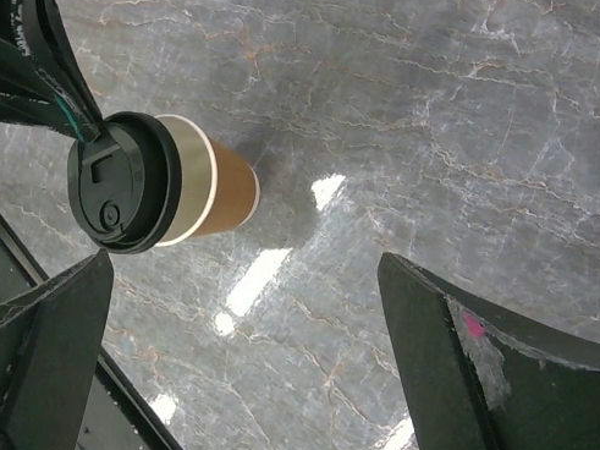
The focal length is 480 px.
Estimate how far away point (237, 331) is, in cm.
38.9
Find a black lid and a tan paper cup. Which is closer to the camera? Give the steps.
Black lid: at (124, 174), depth ≈ 27.7 cm
Tan paper cup: at (221, 190), depth ≈ 31.3 cm
Depths: 27.7 < 31.3
Closer: black lid
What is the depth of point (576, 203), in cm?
29.2
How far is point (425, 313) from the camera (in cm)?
11.2
